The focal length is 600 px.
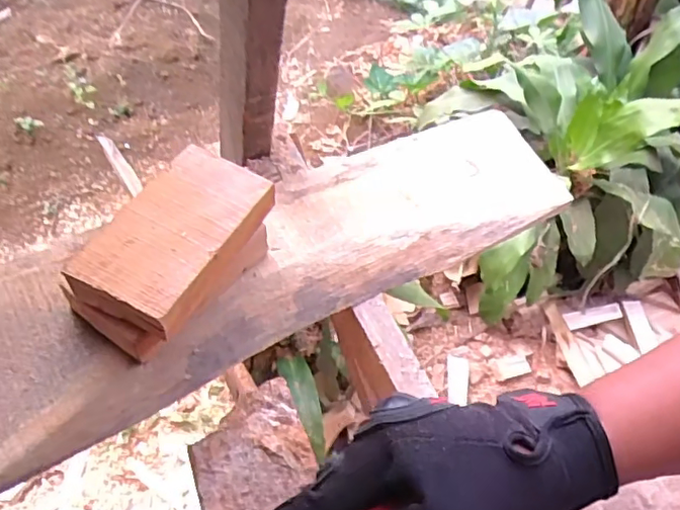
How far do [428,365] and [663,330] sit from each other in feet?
1.865

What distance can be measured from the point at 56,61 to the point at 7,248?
2.785ft

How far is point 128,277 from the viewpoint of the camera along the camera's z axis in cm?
44.3

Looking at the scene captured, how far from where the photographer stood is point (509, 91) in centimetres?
119.2

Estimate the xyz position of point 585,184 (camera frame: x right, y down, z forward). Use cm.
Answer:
(47.9, -13.7, 116.2)

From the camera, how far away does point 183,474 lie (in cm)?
130.5

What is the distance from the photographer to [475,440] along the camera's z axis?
0.280 meters

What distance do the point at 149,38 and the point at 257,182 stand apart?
238.7 centimetres

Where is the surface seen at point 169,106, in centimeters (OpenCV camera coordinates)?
(-71.3, -62.0, 248.9)

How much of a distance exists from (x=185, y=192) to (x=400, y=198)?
237 mm

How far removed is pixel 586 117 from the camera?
1055 mm

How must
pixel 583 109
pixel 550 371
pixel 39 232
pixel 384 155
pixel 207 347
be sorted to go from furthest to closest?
pixel 39 232 > pixel 550 371 > pixel 583 109 > pixel 384 155 > pixel 207 347

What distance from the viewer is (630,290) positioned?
1.428 m

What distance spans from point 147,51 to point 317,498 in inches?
101.76

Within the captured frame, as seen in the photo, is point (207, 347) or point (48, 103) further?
point (48, 103)

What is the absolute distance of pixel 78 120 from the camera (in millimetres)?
2311

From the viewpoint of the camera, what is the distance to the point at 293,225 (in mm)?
590

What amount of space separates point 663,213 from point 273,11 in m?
0.797

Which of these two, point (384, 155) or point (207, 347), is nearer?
point (207, 347)

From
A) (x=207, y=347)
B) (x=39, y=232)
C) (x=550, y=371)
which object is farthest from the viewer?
(x=39, y=232)

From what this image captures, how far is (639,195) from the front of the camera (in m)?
1.039

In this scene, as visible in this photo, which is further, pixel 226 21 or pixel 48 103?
pixel 48 103

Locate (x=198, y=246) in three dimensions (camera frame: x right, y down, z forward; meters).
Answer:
(-0.111, -0.007, 0.469)
